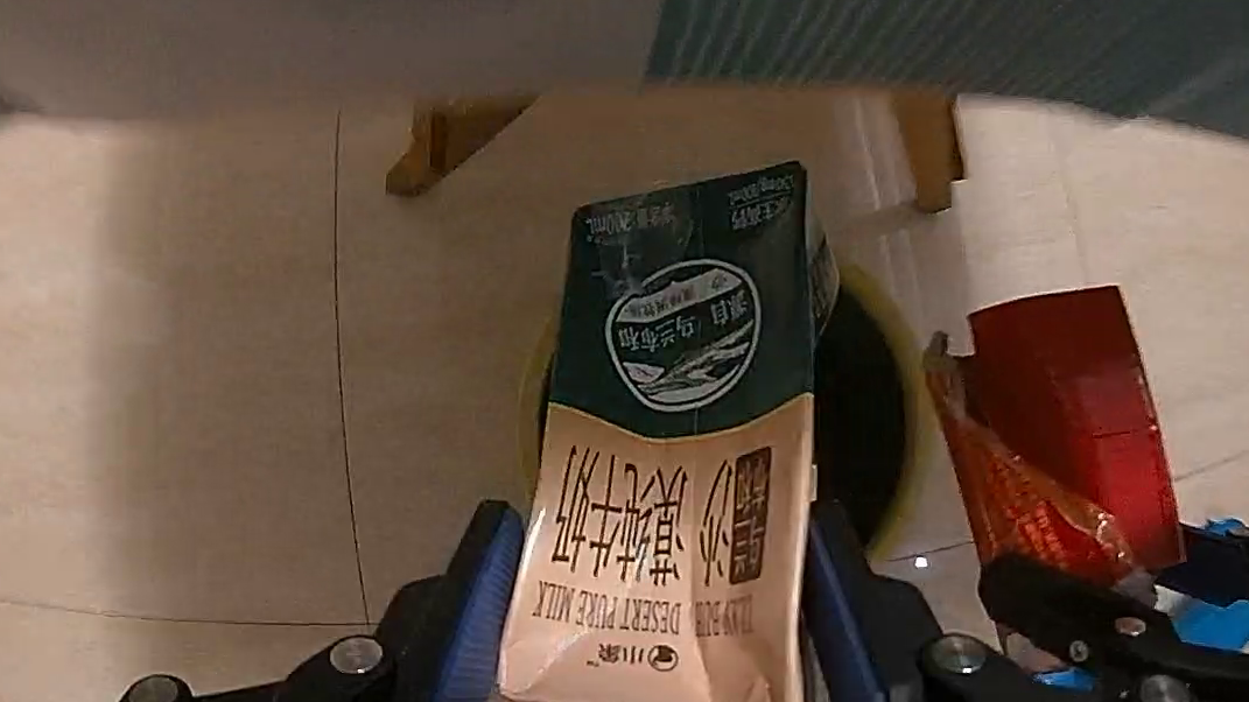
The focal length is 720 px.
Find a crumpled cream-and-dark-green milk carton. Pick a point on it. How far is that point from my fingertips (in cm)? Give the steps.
Where the fingertips would meet: at (668, 512), depth ≈ 13.1 cm
Crumpled cream-and-dark-green milk carton: at (683, 456), depth ≈ 11.0 cm
Ahead = object depth - fingertip depth = 11.0 - 13.1 = -2.1 cm
Right of the fingertips ≈ 0.2 cm
Down from the fingertips ≈ -1.4 cm
Straight-line distance = sqrt(ahead^2 + right^2 + down^2) = sqrt((-2.1)^2 + 0.2^2 + (-1.4)^2) = 2.5 cm
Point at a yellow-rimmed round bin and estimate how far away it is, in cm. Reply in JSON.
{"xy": [897, 398], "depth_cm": 41.1}
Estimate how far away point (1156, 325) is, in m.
0.678
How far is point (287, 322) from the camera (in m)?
0.602
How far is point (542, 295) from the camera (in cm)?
63.1
